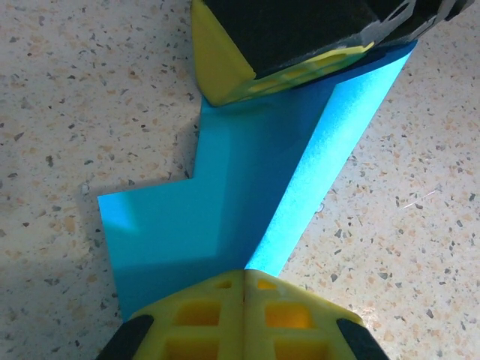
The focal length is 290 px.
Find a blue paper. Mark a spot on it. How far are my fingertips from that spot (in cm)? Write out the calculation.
Where the fingertips would meet: at (243, 286), depth ≈ 9.3 cm
Blue paper: at (268, 161), depth ≈ 10.5 cm
Forward = object depth − fingertip depth = 10.5 − 9.3 = 1.2 cm
Right of the fingertips ≈ 0.9 cm
Down from the fingertips ≈ -4.1 cm
Total distance = √(forward² + right² + down²) = √(1.2² + 0.9² + (-4.1)²) = 4.4 cm
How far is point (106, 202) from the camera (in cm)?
10.0
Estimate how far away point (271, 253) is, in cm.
9.7
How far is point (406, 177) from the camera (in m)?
0.139
